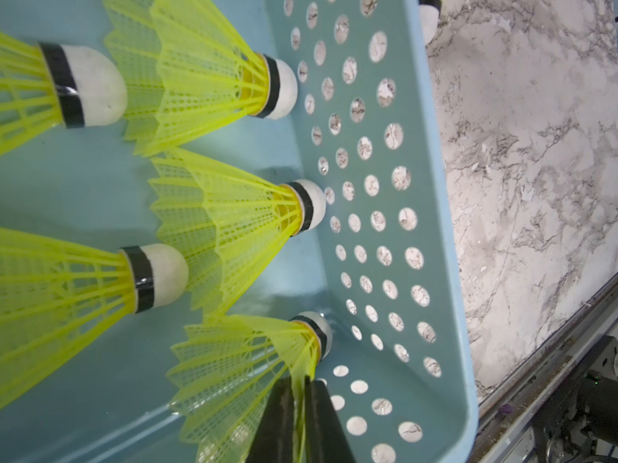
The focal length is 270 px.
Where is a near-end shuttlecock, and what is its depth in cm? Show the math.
Position in the image: (230, 217)
Opposite edges: (206, 316), (242, 170)
Span in the image = sqrt((242 - 206)^2 + (316 - 170)^2) = 150 px
Physical span: about 6.7 cm
Distance = focal length * physical span / span in the image = 270 * 6.7 / 150 = 12.1 cm
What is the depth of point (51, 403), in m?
0.109
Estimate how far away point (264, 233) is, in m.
0.120
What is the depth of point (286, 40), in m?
0.134
